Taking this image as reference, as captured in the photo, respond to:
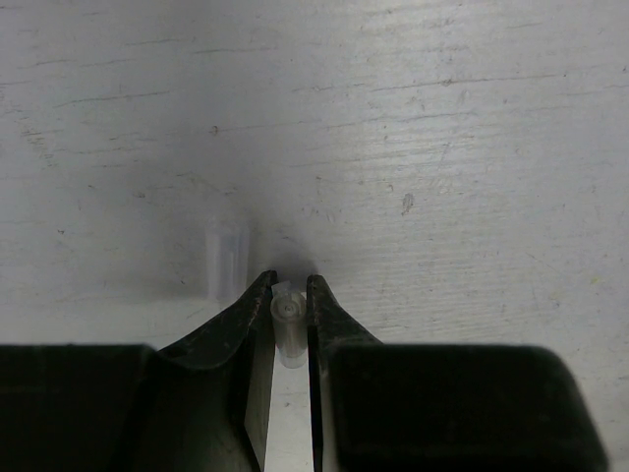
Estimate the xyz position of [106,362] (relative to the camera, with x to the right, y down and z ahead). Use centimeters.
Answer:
(-1.8, 1.1, 3.4)

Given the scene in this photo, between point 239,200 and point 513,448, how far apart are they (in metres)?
0.114

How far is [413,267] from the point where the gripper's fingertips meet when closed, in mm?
47

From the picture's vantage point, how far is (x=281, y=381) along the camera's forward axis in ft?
0.599

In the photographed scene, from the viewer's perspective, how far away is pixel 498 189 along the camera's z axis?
136mm

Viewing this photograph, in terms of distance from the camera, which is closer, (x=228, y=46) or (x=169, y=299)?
(x=228, y=46)

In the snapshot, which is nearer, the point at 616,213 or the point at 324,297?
the point at 324,297

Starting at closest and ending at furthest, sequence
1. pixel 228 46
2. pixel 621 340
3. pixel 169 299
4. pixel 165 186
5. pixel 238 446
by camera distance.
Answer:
pixel 238 446
pixel 228 46
pixel 165 186
pixel 169 299
pixel 621 340

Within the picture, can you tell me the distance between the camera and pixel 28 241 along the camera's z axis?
0.137 metres

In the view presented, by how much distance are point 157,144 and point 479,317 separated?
0.146m

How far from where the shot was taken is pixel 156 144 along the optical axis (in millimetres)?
121

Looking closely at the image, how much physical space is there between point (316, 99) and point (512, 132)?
65mm

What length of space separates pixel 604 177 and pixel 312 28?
0.114m

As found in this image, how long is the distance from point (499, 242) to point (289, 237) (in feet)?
0.265

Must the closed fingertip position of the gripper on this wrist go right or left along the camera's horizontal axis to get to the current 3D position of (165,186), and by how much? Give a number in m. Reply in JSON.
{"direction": "left", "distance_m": 0.042}

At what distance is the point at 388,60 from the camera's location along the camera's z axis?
111mm

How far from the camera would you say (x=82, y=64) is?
10.8 centimetres

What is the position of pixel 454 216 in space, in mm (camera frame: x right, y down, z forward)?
(54, -8, 141)

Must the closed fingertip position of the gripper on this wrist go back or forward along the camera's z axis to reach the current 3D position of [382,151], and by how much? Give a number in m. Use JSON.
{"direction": "back", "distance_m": 0.023}

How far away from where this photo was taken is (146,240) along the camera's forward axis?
0.139 m

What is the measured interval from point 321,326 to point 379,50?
79 mm

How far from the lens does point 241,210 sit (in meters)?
0.135

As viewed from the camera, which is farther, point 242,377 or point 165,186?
point 165,186

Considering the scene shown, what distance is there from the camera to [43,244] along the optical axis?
13.8 cm

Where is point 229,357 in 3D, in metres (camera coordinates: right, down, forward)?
(-0.014, 0.021, 0.070)

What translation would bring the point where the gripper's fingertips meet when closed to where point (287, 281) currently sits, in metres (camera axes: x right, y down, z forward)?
(-0.002, -0.001, -0.004)

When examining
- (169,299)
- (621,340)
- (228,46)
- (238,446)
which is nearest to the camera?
(238,446)
